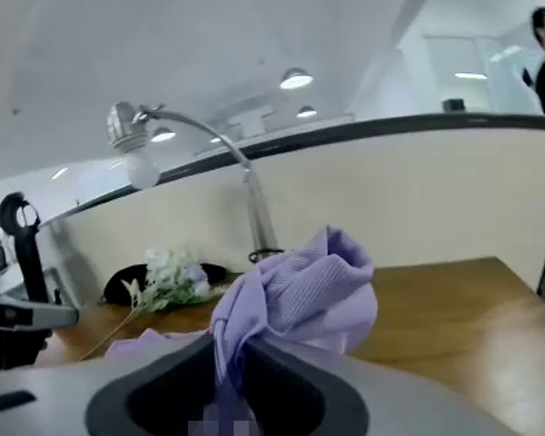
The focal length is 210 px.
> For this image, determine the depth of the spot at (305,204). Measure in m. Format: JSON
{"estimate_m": 0.416}
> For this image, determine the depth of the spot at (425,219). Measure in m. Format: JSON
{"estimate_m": 0.371}
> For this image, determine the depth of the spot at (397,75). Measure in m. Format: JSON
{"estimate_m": 2.488}
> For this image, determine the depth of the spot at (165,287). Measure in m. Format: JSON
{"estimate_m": 0.365}
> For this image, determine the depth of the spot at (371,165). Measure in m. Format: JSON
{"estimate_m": 0.372}
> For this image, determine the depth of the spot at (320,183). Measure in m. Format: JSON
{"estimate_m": 0.400}
